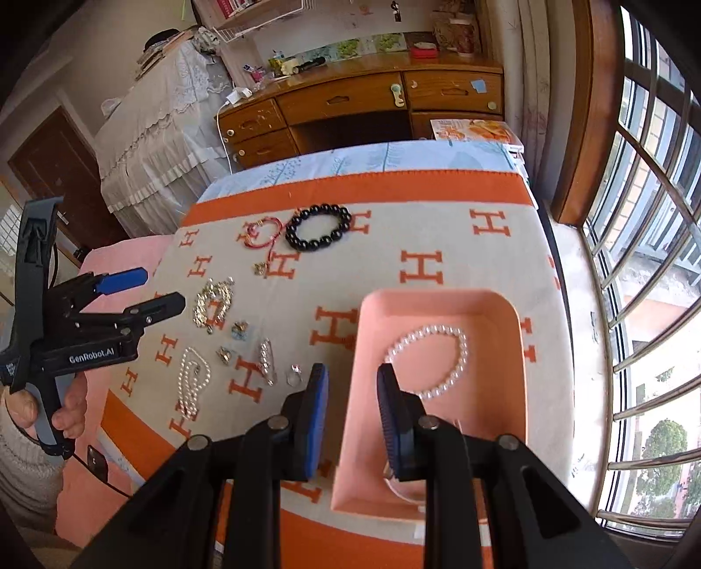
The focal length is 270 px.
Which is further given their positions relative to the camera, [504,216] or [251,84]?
[251,84]

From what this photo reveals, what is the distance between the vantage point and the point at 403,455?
70 mm

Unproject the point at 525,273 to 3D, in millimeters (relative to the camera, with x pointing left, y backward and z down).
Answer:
(-186, -242, -30)

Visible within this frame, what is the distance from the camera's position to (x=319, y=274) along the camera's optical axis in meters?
0.31

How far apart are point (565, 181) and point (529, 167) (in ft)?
0.81

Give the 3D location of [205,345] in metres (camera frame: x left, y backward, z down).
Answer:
(0.189, -0.307, 0.057)

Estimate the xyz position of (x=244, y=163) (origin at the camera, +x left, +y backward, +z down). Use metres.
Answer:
(0.532, -1.124, -0.684)

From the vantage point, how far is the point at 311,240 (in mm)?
331

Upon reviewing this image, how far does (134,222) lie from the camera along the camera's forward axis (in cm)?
157.0

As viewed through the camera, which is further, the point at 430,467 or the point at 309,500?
the point at 309,500

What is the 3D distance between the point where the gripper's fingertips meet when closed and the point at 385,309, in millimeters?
123

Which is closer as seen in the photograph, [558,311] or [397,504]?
[397,504]

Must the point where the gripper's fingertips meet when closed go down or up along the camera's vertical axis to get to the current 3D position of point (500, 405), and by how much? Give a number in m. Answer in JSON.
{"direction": "down", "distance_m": 0.050}

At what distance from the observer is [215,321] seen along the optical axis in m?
0.32

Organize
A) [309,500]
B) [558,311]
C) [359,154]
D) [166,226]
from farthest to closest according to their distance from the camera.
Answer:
[166,226]
[359,154]
[558,311]
[309,500]

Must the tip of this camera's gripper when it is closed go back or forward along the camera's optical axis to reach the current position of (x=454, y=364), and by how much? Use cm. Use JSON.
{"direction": "forward", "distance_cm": 9.0}

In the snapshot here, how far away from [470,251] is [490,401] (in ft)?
0.53

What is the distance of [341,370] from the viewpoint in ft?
0.81

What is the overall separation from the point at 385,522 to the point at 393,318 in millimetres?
190

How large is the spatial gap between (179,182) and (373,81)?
1.15 m

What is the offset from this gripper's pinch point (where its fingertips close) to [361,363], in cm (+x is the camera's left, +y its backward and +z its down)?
(-0.7, -8.1, 1.3)

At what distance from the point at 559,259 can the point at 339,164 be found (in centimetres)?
66.9

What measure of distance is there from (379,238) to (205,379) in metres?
0.27

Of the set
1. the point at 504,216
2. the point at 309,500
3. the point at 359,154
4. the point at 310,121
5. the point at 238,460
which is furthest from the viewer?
the point at 310,121

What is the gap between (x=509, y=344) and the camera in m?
0.19

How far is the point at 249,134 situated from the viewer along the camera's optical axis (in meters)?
0.96

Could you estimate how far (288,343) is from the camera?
27.7cm
